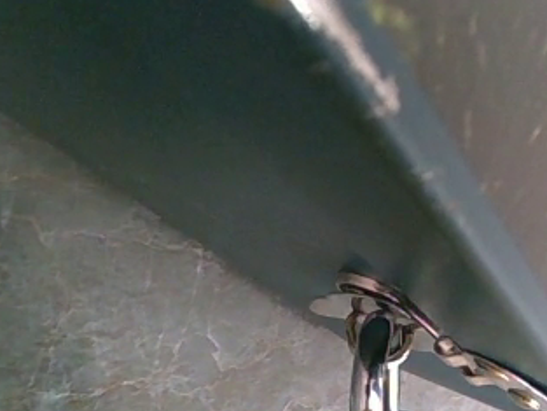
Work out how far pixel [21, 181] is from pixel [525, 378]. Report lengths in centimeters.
That's roughly 8.1 cm.

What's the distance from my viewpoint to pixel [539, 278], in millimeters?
Somewhere near 67 mm.

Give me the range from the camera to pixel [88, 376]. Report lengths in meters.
The depth is 0.131 m.

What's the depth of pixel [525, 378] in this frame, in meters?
Somewhere near 0.086 m.

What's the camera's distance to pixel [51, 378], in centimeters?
It's about 12.6 cm away.

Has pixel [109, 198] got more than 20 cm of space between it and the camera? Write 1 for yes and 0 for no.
0

